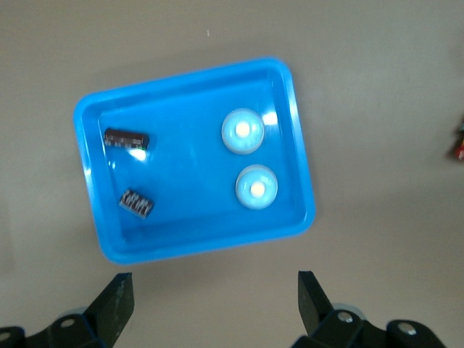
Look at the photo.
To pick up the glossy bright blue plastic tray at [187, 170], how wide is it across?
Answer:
33.0 cm
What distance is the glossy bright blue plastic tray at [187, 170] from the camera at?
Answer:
44.7 cm
